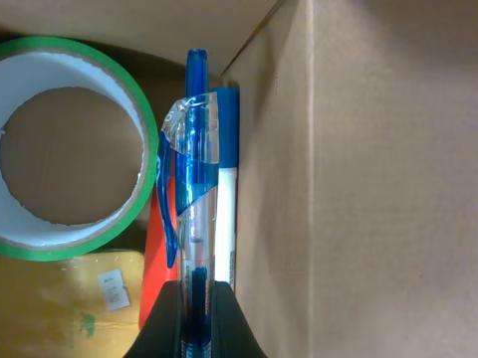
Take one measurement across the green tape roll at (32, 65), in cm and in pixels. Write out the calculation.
Actual size ≈ 8.9 cm
Opposite edges: (39, 37), (39, 260)
Apparent size = 260 - 37 = 223 px
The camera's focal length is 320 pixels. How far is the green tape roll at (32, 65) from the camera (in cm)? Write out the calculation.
Distance = focal length · actual size / apparent size = 320 · 8.9 / 223 = 12.8 cm
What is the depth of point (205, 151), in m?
0.08
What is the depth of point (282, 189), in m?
0.11
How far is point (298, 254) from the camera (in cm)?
10.1
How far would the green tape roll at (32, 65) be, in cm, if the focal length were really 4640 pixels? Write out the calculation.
Distance = focal length · actual size / apparent size = 4640 · 8.9 / 223 = 185.2 cm
